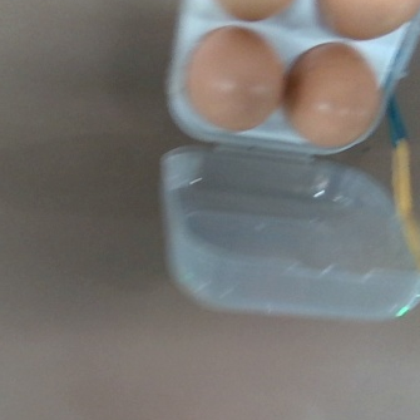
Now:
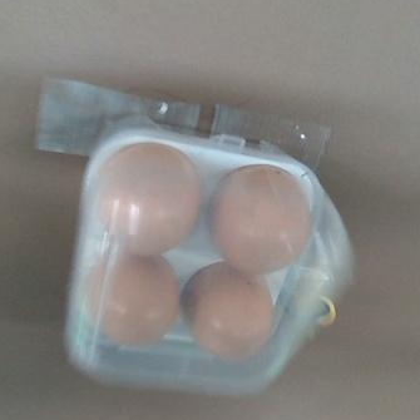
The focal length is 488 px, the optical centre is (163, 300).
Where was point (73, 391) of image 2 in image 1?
[161, 217]
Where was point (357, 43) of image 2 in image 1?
out of view
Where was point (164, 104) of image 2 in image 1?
out of view
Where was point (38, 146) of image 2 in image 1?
out of view
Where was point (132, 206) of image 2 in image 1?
out of view
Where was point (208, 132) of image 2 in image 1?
out of view
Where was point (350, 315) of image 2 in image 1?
out of view
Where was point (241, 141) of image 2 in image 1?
out of view
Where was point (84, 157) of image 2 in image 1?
out of view
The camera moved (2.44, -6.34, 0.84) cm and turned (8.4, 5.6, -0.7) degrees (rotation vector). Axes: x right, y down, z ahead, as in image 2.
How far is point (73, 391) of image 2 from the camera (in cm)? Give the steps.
Same point in image 1: (161, 217)
Lens distortion: small
Without the rotation = (161, 217) rotated by (-8.4, -5.6, 0.7) degrees = (114, 289)
Parallax in y = 289 - 391 = -102 px
Pixels from centre = 289 - 300 = -11 px
Depth = (focal length * move down - pixels from centre * move ahead) / parallax = (488 * (-6.34) - (-11) * 0.84) / (-102) = (-3093.92 - (-9.24)) / (-102) = -3084.68 / (-102) = 30.2 cm
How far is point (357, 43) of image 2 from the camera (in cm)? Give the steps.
Same point in image 1: out of view, so can't triangulate
Depth by eye ≈ 21.2 cm
